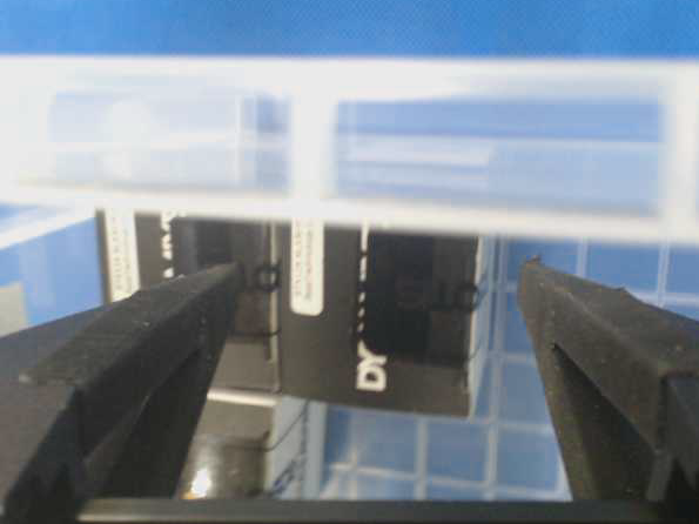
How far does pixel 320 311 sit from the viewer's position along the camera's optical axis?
0.614 ft

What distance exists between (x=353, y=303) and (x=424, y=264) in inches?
0.79

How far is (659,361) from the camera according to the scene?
0.301 ft

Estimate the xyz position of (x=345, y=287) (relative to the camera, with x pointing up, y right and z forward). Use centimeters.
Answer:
(-0.6, -0.1, 18.5)

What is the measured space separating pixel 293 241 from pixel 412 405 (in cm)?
4.9

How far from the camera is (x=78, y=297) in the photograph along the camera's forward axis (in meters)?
0.20

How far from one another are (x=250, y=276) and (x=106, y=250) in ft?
0.13

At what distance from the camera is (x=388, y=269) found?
0.18 m

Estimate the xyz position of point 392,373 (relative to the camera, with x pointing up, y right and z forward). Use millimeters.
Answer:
(-27, 11, 186)

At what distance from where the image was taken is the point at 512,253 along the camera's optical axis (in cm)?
22.8

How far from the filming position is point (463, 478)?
0.25 meters

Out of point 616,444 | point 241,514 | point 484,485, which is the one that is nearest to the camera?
point 241,514

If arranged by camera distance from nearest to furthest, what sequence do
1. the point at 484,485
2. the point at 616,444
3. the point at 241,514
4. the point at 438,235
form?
the point at 241,514, the point at 616,444, the point at 438,235, the point at 484,485

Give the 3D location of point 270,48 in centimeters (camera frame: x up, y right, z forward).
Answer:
(5.4, -2.0, 19.3)

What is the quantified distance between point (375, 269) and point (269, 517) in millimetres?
111

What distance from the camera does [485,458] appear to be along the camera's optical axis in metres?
0.24

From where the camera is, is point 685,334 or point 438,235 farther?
point 438,235

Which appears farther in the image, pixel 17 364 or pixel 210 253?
pixel 210 253

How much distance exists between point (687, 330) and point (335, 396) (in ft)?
0.34

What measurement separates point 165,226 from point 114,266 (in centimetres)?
1.8

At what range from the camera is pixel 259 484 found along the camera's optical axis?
20.1cm

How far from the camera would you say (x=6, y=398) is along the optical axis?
0.08 metres
